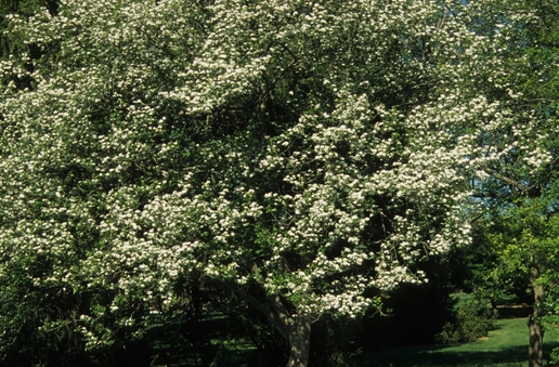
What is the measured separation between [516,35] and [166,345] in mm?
13939

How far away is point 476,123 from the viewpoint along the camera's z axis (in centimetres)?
1550

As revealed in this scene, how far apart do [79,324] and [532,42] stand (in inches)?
603

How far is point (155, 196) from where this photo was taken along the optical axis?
46.1 feet

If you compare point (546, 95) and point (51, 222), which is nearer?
point (51, 222)

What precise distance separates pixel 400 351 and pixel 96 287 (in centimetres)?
2142

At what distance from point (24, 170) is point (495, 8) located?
46.8ft

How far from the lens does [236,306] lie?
20.3 metres

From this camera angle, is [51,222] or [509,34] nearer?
[51,222]

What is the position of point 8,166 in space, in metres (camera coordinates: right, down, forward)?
(-5.66, -0.36, 14.76)

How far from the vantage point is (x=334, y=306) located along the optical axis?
13243 mm

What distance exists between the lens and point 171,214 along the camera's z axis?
1308 cm

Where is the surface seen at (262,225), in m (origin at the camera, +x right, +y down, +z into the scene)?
(-0.36, 0.89, 14.97)

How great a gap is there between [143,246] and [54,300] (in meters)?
6.20

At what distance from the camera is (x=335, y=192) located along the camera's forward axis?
13563 mm

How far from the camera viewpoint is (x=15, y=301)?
50.9ft

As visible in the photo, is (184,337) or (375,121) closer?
(375,121)

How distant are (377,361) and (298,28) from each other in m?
17.7

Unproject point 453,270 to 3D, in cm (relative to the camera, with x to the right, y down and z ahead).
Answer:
(906, 451, 3686)

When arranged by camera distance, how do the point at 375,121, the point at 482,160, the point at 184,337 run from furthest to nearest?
the point at 184,337, the point at 375,121, the point at 482,160

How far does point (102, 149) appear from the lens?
1482cm

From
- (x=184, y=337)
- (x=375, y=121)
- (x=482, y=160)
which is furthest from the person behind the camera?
(x=184, y=337)

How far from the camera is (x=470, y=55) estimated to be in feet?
55.1
